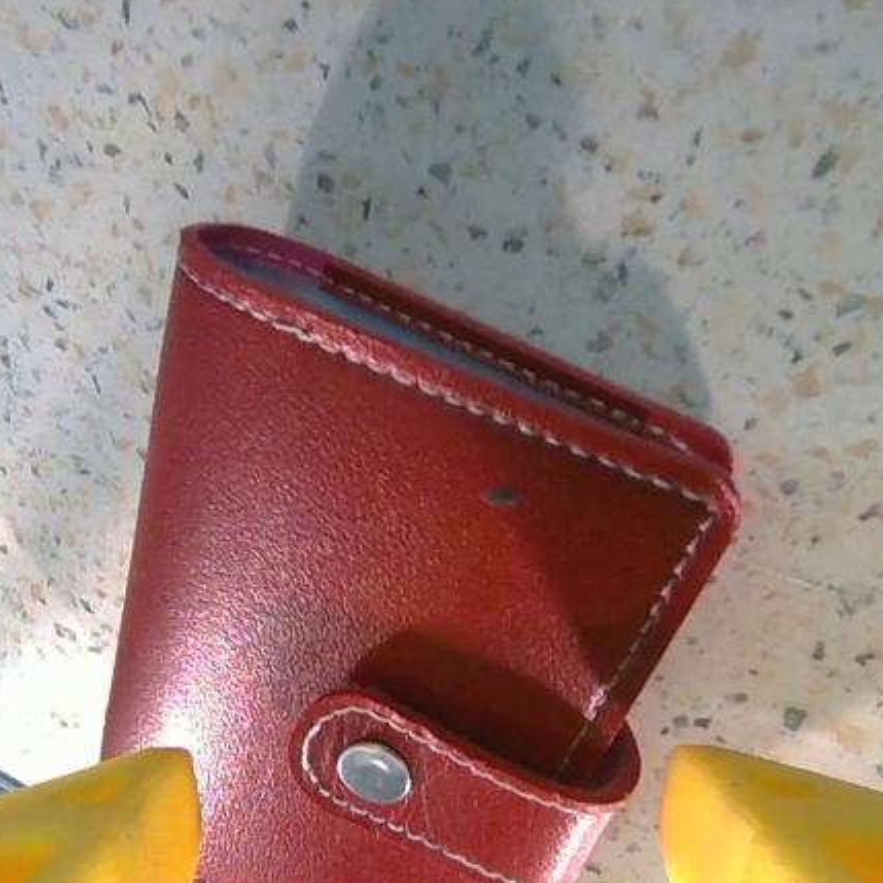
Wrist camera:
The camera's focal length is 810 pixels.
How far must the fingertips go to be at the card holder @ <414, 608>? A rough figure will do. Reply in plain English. Measured from the fingertips, the card holder @ <414, 608> is 2 cm away.
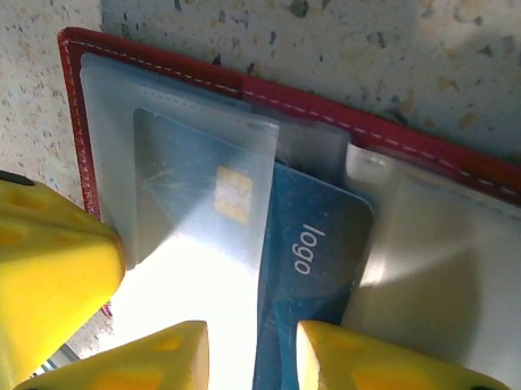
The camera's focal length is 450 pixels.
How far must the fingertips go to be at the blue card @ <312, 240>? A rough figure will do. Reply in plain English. Measured from the fingertips, the blue card @ <312, 240> is 3 cm away.
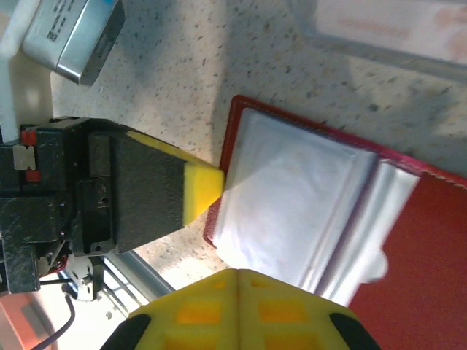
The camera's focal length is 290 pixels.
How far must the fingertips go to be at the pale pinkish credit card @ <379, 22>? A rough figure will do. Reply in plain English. Measured from the fingertips, the pale pinkish credit card @ <379, 22> is 12 cm away.
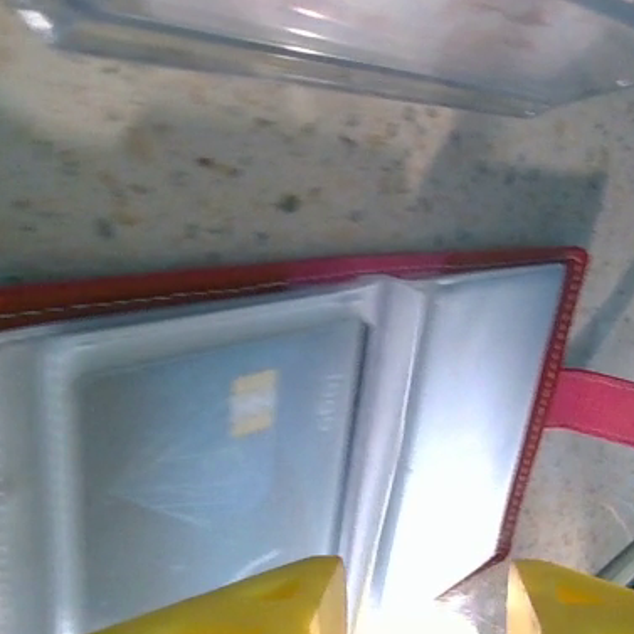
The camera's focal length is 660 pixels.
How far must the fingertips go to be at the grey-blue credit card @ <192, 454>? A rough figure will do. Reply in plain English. Measured from the fingertips, the grey-blue credit card @ <192, 454> is 4 cm away.
